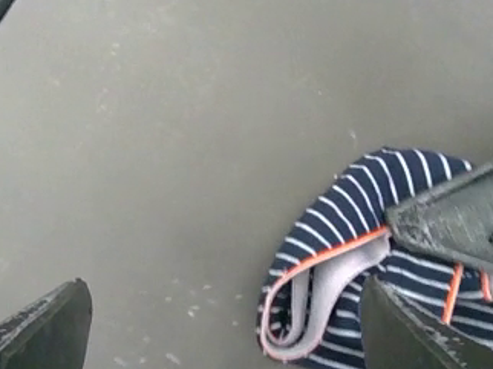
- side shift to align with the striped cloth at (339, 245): right 40 mm
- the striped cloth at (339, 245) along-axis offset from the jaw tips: 51 mm
